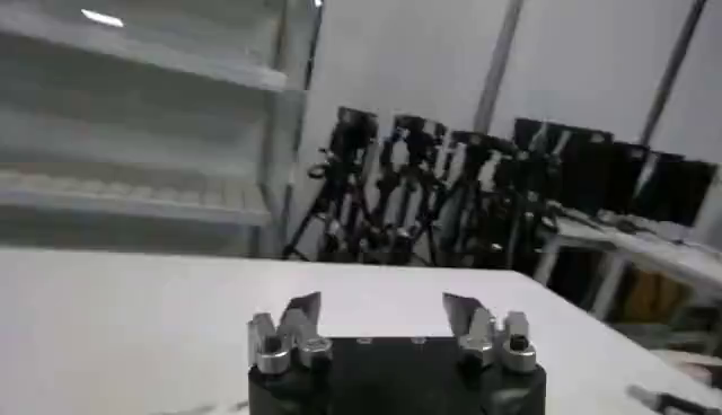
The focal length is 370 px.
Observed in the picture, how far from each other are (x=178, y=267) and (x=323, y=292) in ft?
0.68

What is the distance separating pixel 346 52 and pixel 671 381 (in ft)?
4.74

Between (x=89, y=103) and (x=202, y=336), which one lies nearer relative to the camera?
(x=202, y=336)

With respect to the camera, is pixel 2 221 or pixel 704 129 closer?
pixel 2 221

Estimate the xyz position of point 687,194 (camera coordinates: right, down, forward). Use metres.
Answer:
(1.530, -0.084, 1.736)

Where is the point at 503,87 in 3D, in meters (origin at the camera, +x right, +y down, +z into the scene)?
(0.714, -0.631, 1.873)

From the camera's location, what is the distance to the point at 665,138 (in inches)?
96.66

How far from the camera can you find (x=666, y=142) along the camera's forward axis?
247.2 centimetres

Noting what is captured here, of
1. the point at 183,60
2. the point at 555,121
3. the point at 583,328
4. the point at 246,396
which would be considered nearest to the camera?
the point at 246,396

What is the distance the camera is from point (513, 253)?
152.5cm

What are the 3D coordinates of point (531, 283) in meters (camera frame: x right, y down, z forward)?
(0.356, 0.149, 0.777)

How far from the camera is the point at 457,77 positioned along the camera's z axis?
1.77 m

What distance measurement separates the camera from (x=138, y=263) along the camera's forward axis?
1.669 feet

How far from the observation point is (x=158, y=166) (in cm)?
123.2

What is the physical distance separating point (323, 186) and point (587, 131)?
1.18 meters

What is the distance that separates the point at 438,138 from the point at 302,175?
571 mm

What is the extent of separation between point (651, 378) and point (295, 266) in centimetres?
53.9

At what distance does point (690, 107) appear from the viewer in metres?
2.46

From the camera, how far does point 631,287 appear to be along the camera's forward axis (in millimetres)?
1916

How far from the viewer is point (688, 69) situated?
232.8 centimetres

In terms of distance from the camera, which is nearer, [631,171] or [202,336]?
[202,336]

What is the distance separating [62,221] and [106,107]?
383mm

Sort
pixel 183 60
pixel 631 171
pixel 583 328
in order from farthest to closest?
pixel 631 171, pixel 183 60, pixel 583 328
